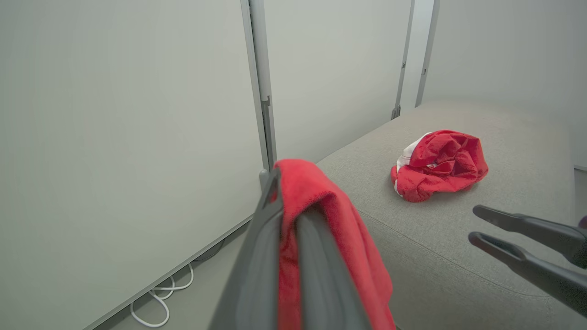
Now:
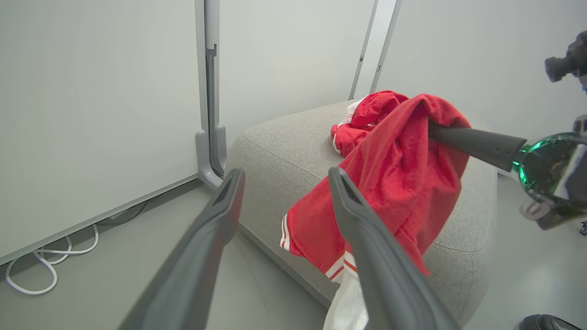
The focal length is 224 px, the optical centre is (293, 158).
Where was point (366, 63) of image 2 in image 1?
[409, 67]
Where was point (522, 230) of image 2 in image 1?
out of view
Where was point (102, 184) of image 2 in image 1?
[193, 230]
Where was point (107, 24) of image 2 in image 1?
[186, 106]
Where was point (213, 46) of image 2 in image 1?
[266, 98]
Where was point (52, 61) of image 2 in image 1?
[152, 145]
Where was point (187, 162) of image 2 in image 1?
[253, 200]
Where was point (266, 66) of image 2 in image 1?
[312, 101]
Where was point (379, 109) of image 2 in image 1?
[437, 151]
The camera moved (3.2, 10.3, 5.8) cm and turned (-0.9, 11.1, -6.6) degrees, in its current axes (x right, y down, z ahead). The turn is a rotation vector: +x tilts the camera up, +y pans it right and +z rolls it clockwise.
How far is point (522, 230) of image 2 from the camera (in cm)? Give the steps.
In image 1: out of view, so can't triangulate
Depth by eye ≈ 84.4 cm
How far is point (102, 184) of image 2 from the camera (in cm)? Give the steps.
In image 1: (193, 230)
Lens distortion: too large to triangulate
Depth by eye ≈ 55.5 cm
